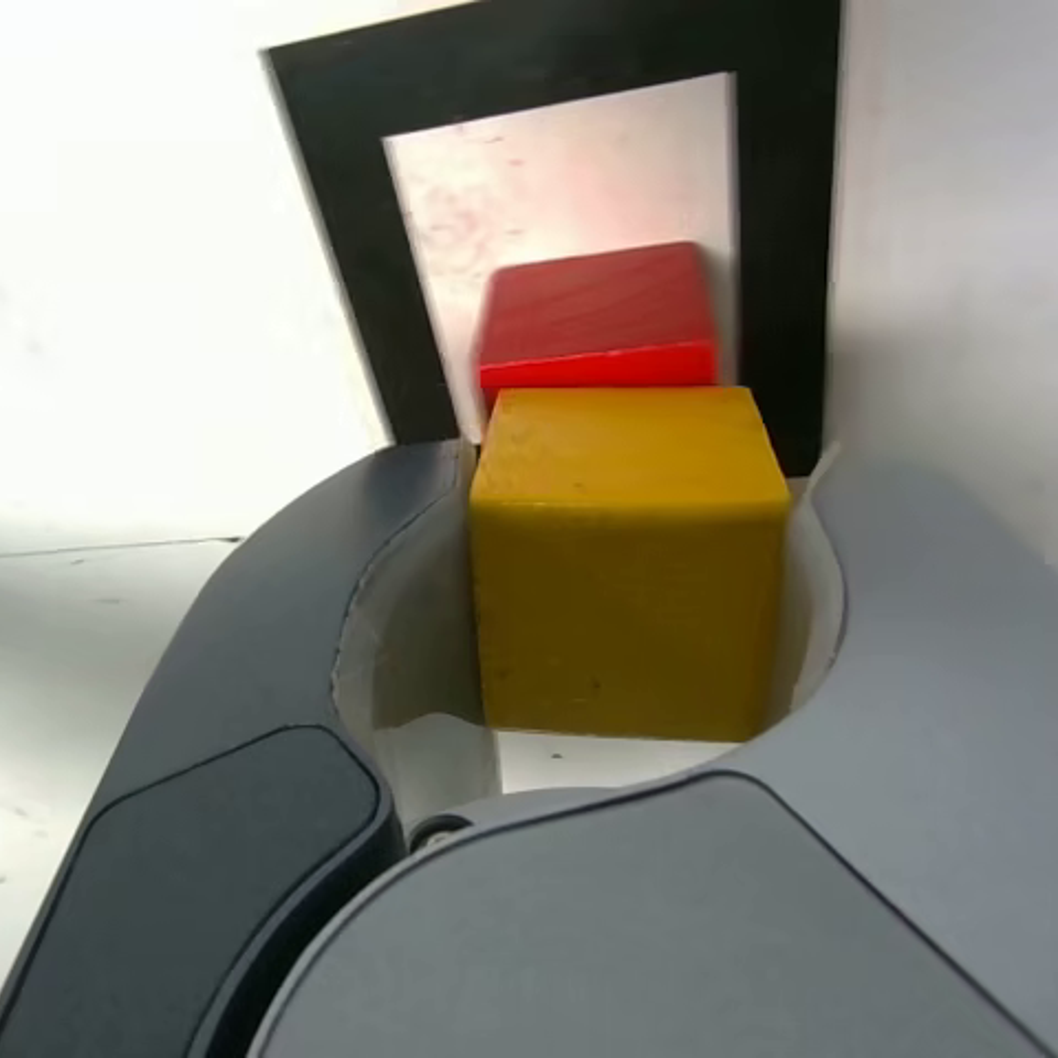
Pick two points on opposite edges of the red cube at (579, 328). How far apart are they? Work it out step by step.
Real size ≈ 3.9 cm
Edges: (478, 343), (713, 310)
Size in pixels = √((713 - 478)² + (343 - 310)²) = 237 px
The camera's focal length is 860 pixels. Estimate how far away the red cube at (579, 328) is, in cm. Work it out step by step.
Depth = focal length × real size / size in pixels = 860 × 3.9 / 237 = 14.2 cm
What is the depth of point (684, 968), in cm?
5.1
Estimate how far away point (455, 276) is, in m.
0.17
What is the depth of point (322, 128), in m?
0.16
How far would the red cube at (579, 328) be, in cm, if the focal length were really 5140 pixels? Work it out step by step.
Depth = focal length × real size / size in pixels = 5140 × 3.9 / 237 = 84.6 cm
